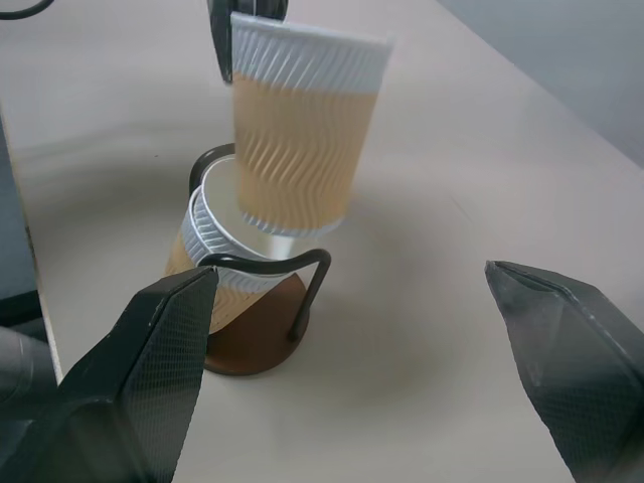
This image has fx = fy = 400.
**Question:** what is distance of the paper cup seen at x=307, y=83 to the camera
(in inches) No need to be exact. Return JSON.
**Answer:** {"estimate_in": 6}

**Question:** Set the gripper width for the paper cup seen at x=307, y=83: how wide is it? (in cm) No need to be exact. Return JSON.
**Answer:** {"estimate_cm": 5}

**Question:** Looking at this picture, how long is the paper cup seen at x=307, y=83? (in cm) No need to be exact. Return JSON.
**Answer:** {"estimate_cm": 9}

